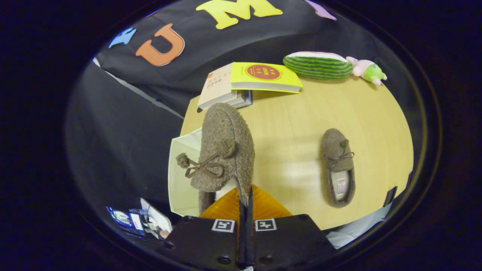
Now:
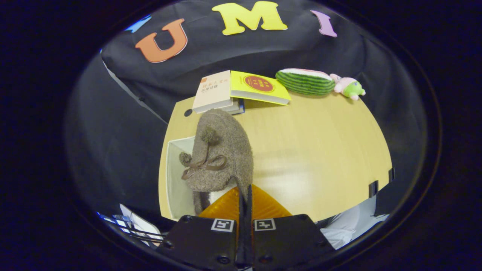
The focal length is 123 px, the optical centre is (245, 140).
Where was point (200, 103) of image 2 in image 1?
[205, 98]
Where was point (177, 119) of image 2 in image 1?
[191, 115]
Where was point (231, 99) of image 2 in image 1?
[234, 92]
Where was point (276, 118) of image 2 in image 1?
[286, 108]
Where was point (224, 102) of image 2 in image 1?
[227, 95]
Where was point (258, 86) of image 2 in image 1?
[262, 75]
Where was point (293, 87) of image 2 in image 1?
[304, 72]
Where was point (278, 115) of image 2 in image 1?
[288, 104]
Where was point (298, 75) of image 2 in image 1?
[306, 58]
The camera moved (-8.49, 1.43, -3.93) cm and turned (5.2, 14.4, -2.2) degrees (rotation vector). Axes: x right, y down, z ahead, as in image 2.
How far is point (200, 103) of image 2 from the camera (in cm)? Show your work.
Match in image 1: (205, 98)
Lens distortion: too large to triangulate
Depth by eye ≈ 46.1 cm
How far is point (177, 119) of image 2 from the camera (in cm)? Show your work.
Match in image 1: (191, 115)
Lens distortion: too large to triangulate
Depth by eye ≈ 62.2 cm
